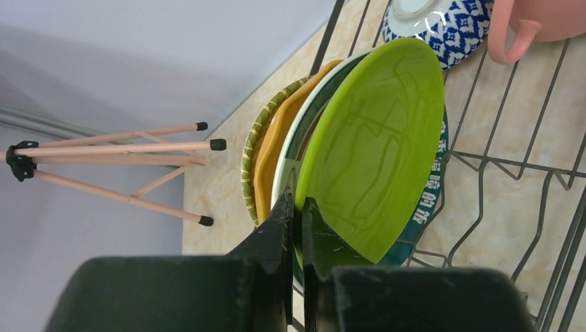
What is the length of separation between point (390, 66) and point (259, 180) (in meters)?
0.106

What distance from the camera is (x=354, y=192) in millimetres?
189

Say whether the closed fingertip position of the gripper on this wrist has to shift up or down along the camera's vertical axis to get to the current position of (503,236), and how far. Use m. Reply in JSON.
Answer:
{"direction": "down", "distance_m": 0.042}

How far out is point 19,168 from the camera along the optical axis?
1.485ft

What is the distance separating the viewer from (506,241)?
0.254m

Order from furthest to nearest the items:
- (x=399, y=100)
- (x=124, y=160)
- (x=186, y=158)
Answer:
(x=186, y=158), (x=124, y=160), (x=399, y=100)

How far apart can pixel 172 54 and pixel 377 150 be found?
20.09 inches

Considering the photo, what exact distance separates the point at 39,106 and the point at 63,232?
0.879ft

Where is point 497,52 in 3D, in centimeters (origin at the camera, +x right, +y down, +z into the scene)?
(15.9, -9.0, 23.5)

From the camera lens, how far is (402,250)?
279mm

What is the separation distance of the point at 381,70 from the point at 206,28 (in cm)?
46.3

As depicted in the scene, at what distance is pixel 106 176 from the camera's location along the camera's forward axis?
679 millimetres

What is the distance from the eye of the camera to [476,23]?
10.95 inches

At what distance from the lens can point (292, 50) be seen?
0.576 m

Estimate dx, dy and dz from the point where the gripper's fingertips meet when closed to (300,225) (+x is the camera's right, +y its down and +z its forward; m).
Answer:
(0.001, 0.001, -0.047)

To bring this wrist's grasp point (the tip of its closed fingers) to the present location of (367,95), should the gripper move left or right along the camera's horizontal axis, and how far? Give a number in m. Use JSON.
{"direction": "right", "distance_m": 0.039}

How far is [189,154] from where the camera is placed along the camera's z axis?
1.852 ft

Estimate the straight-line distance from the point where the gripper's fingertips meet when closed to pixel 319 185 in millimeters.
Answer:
22

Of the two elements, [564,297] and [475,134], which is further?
[475,134]

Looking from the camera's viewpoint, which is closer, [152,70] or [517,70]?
[517,70]

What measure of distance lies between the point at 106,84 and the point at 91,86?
0.100 feet

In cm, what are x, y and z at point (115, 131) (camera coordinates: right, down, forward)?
(-43.7, -8.2, 71.1)

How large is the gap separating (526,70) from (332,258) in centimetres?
31.0

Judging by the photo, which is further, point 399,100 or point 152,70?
point 152,70

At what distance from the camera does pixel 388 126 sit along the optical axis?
7.50 inches

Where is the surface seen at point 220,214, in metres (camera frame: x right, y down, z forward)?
(-0.155, 0.097, 0.597)

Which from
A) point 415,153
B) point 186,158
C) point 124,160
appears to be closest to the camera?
point 415,153
